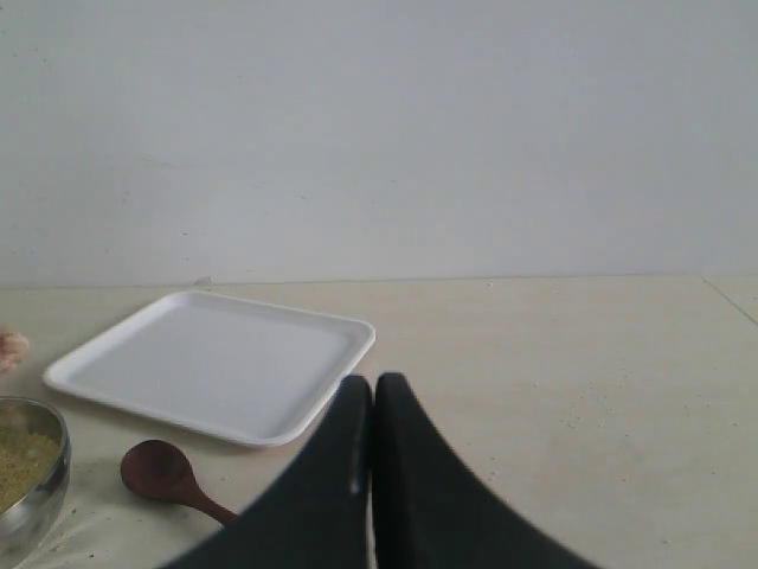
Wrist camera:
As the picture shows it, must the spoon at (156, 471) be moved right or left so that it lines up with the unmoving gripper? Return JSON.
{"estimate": "right"}

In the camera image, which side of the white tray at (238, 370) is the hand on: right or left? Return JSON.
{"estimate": "right"}

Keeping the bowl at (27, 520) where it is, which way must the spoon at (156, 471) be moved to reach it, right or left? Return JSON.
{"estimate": "left"}

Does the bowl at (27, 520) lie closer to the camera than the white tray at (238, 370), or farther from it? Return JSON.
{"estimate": "closer"}

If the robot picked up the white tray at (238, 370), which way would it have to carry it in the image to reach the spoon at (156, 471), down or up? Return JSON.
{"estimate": "down"}

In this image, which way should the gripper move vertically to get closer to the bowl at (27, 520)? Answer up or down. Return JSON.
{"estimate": "down"}

